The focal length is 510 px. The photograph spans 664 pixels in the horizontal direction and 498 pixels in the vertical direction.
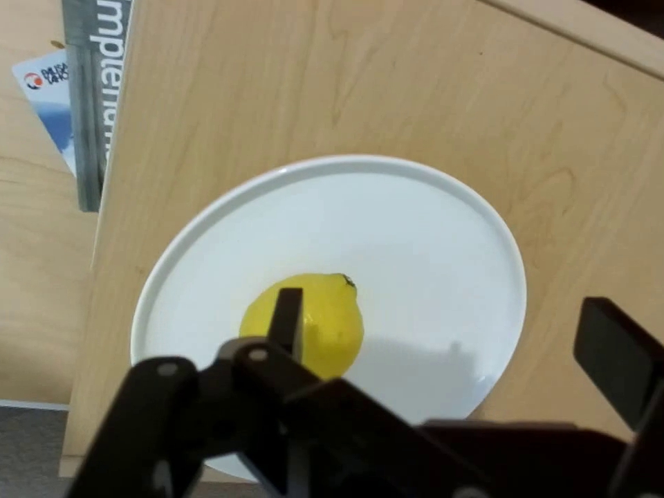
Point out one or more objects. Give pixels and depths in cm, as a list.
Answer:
- blue-and-white card [47,100]: 28.3 cm

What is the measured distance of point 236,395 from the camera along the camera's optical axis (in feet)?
0.36

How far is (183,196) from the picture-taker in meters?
0.29

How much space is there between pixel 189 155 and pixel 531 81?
200mm

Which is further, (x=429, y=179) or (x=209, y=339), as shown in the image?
(x=209, y=339)

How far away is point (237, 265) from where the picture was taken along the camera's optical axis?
0.31m

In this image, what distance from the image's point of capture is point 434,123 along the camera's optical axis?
0.29 m

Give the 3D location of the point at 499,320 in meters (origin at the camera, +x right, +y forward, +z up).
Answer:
(0.124, 0.370, -0.053)

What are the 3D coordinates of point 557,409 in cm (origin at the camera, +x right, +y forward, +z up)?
(20.3, 44.8, -14.5)

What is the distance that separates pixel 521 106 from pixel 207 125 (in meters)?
0.18

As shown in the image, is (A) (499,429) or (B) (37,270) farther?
(B) (37,270)

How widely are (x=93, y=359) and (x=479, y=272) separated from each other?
0.845 feet

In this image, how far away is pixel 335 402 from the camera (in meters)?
0.09

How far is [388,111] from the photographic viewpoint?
28.6 cm

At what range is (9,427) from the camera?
50.5cm

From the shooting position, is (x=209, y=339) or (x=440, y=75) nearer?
(x=440, y=75)

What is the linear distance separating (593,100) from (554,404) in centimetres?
27.1

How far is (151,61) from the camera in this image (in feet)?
0.83
